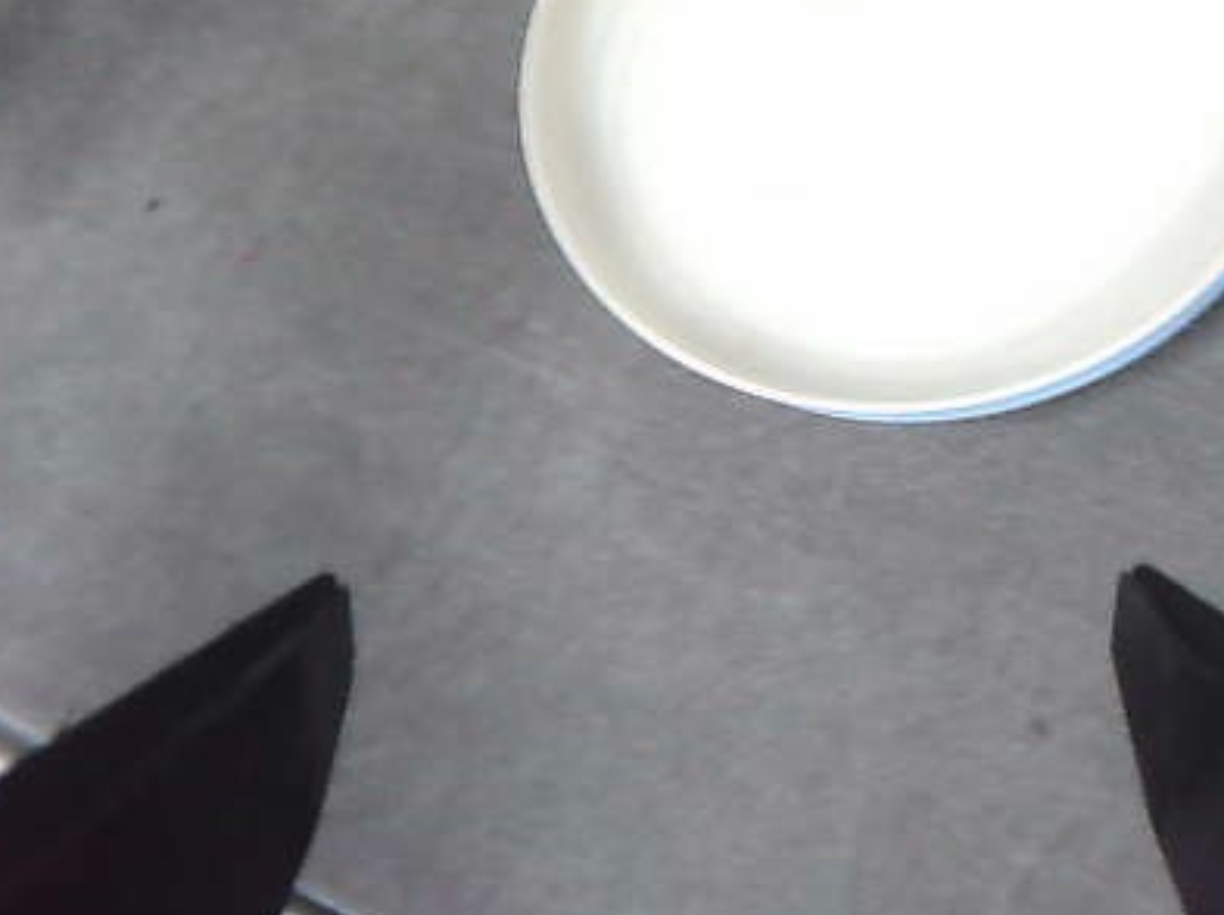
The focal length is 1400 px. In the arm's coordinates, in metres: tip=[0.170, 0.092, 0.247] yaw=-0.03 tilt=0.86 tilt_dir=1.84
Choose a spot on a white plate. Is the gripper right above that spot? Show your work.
White plate: at (926, 70)
Going straight down, the gripper lands at: (1042, 819)
Error right in the picture: about -0.014 m
Error up in the picture: about 0.196 m
Picture right, in the arm's axes = (cos(yaw), sin(yaw)) = (cos(-0.03), sin(-0.03)) = (1.000, -0.030)
Picture up, in the arm's axes = (-sin(yaw), cos(yaw)) = (0.030, 1.000)
Move = error right * picture right + error up * picture up = -0.014 * (1.000, -0.030) + 0.196 * (0.030, 1.000) = (-0.008, 0.196) m
Goal = tip + move = (0.170, 0.092) + (-0.008, 0.196) = (0.162, 0.288) m
Distance to move = sqrt((-0.008)^2 + 0.196^2) = 0.196 m
Lined up (within 0.02 m)? 0.196 >= 0.02, so no
